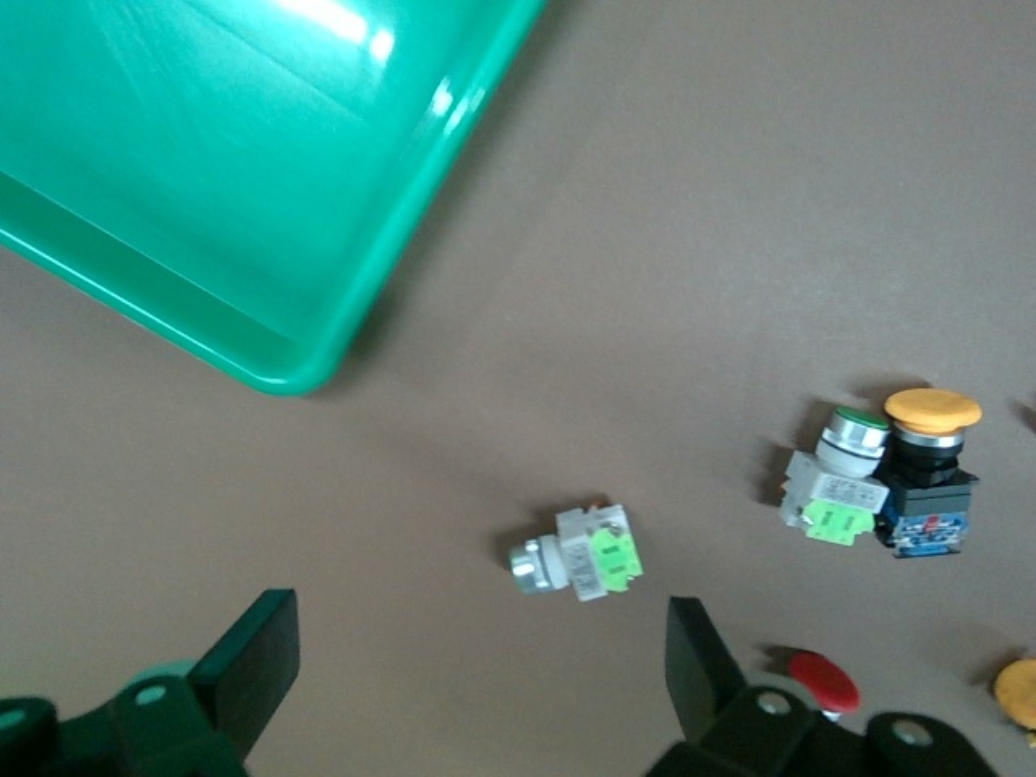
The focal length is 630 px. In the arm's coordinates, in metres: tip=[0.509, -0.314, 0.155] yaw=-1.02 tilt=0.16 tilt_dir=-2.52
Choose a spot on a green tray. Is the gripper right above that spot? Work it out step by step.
Green tray: pixel (224, 165)
Going straight down, the gripper lands at: (498, 439)
Gap right in the picture ≈ -0.119 m
Gap up in the picture ≈ 0.133 m
Picture right, in the arm's axes = (cos(yaw), sin(yaw)) = (cos(-1.02), sin(-1.02)) = (0.523, -0.852)
Picture up, in the arm's axes = (-sin(yaw), cos(yaw)) = (0.852, 0.523)
Move = gap right × picture right + gap up × picture up = -0.119 × (0.523, -0.852) + 0.133 × (0.852, 0.523) = (0.051, 0.171) m
Goal = tip + move = (0.509, -0.314) + (0.051, 0.171) = (0.560, -0.143) m
Distance to move = √(0.051² + 0.171²) = 0.178 m
Lined up (within 0.02 m)? 0.178 ≥ 0.02, so no
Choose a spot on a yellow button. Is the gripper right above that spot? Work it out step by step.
Yellow button: pixel (926, 411)
Going straight down, the gripper lands at: (498, 439)
Gap right in the picture ≈ 0.200 m
Gap up in the picture ≈ 0.018 m
Picture right, in the arm's axes = (cos(yaw), sin(yaw)) = (cos(-1.02), sin(-1.02)) = (0.523, -0.852)
Picture up, in the arm's axes = (-sin(yaw), cos(yaw)) = (0.852, 0.523)
Move = gap right × picture right + gap up × picture up = 0.200 × (0.523, -0.852) + 0.018 × (0.852, 0.523) = (0.120, -0.161) m
Goal = tip + move = (0.509, -0.314) + (0.120, -0.161) = (0.629, -0.475) m
Distance to move = √(0.120² + (-0.161)²) = 0.201 m
Lined up (within 0.02 m)? 0.201 ≥ 0.02, so no
